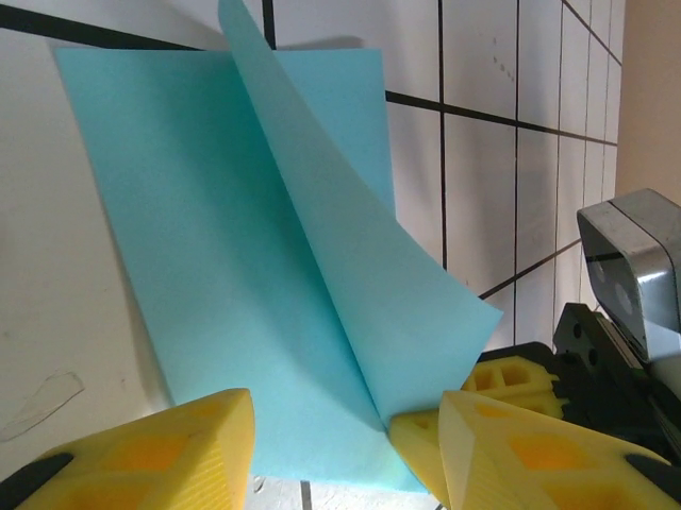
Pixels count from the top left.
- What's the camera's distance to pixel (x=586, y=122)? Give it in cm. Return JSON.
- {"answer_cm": 41.2}
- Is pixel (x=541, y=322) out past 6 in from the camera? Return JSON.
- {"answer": true}
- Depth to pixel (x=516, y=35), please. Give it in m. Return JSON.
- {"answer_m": 0.254}
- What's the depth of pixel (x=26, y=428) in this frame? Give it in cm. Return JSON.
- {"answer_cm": 7.9}
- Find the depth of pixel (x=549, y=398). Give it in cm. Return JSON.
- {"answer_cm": 14.9}
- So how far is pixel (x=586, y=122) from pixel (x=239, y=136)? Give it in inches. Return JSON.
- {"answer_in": 16.5}
